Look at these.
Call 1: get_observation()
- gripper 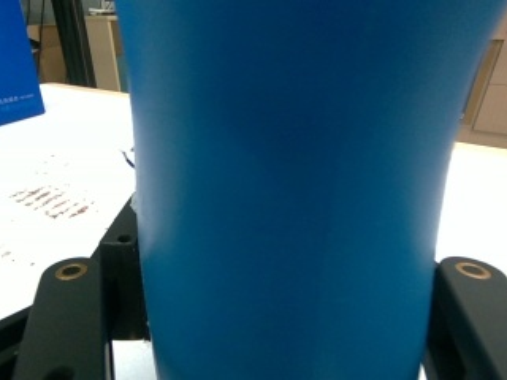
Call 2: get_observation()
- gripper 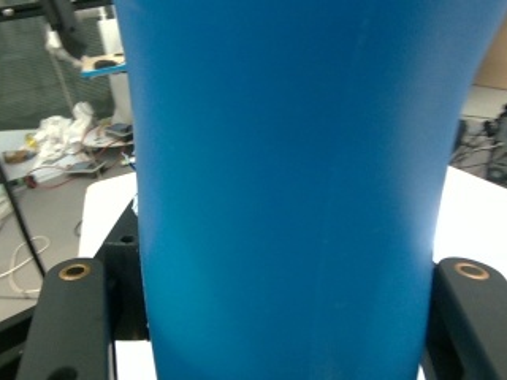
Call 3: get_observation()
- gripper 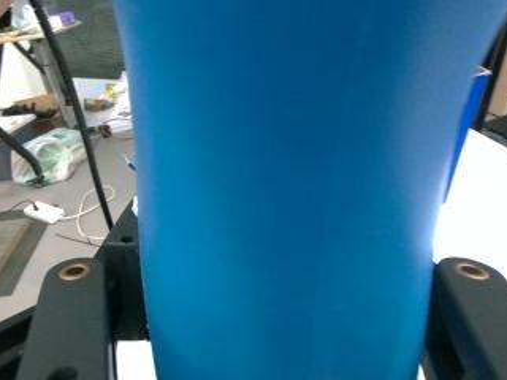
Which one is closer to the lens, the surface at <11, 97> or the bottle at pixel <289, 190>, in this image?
the bottle at pixel <289, 190>
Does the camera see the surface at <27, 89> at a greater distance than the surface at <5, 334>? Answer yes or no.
yes
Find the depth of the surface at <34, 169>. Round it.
196 cm
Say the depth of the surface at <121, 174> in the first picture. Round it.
29 cm
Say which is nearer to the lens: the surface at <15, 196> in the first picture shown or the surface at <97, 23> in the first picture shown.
the surface at <15, 196> in the first picture shown
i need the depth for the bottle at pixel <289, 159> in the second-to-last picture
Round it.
5 cm
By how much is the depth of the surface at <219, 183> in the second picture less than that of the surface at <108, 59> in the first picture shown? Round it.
292 cm
